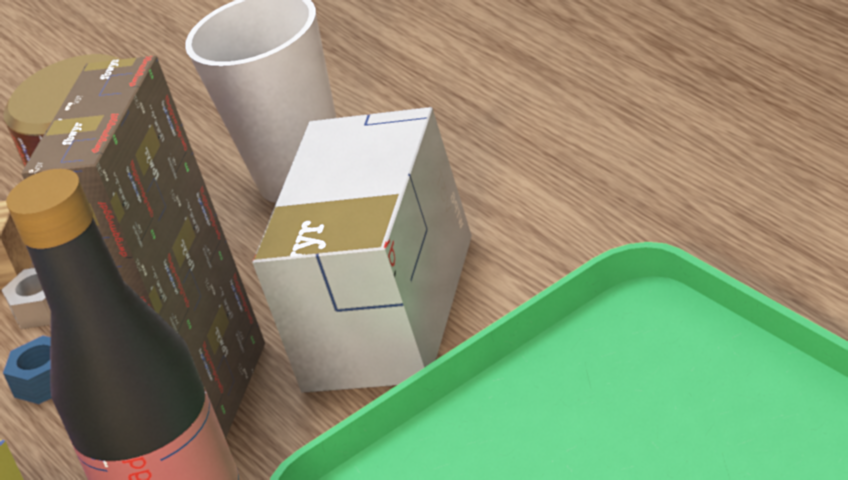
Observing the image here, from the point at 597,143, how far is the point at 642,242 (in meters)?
0.134

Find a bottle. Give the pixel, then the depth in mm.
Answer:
(113, 350), 950 mm

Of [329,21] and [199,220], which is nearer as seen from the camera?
[199,220]

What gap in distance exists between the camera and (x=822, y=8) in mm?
1336

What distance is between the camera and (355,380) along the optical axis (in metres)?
1.157

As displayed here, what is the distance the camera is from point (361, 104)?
138.3 cm

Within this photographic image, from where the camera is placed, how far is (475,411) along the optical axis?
111.7 cm

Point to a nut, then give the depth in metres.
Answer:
(30, 371), 1.217 metres

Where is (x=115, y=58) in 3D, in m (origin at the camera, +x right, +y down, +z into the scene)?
(-0.166, -0.098, 1.269)

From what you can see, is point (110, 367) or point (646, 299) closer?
point (110, 367)

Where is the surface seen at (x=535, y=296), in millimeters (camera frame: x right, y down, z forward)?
(54, 27, 1148)

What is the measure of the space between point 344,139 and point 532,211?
117 millimetres

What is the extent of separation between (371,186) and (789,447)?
9.70 inches

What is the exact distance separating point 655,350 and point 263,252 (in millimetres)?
192

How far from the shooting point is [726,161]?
1237 mm

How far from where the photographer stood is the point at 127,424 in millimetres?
959

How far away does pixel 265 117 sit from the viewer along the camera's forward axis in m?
1.274

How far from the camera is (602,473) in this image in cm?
105.8

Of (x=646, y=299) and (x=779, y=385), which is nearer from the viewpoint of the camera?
(x=779, y=385)
